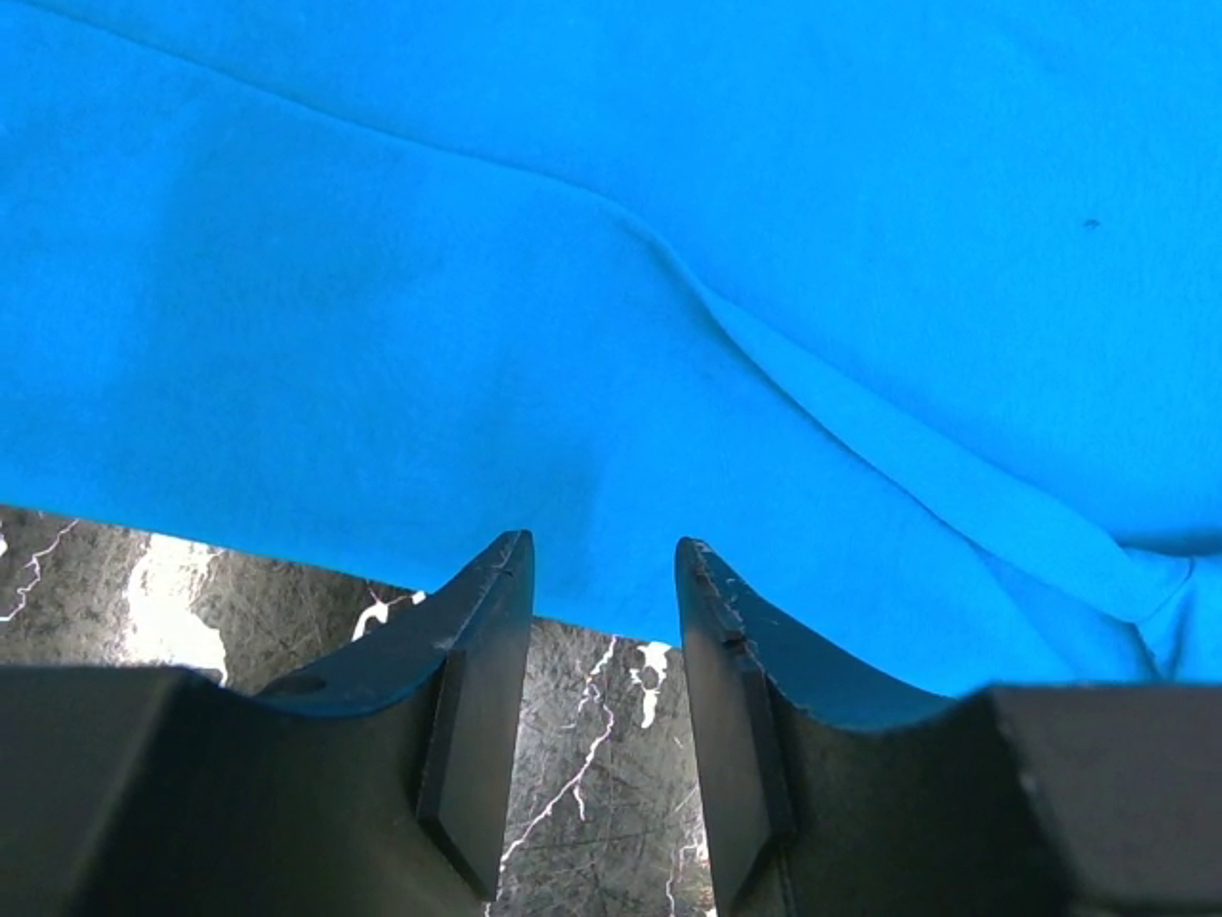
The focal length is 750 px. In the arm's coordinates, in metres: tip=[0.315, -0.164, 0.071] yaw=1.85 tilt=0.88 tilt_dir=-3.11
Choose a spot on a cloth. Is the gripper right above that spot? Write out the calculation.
Cloth: at (833, 291)
Where the gripper would land: (546, 531)
Error right in the picture ≈ 0.088 m
Error up in the picture ≈ 0.072 m
Picture right, in the arm's axes = (cos(yaw), sin(yaw)) = (cos(1.85), sin(1.85)) = (-0.276, 0.961)
Picture up, in the arm's axes = (-sin(yaw), cos(yaw)) = (-0.961, -0.276)
Move = error right × picture right + error up × picture up = 0.088 × (-0.276, 0.961) + 0.072 × (-0.961, -0.276) = (-0.093, 0.065) m
Goal = tip + move = (0.315, -0.164) + (-0.093, 0.065) = (0.222, -0.099) m
Distance to move = √((-0.093)² + 0.065²) = 0.113 m
Lined up (within 0.02 m)? 0.113 ≥ 0.02, so no
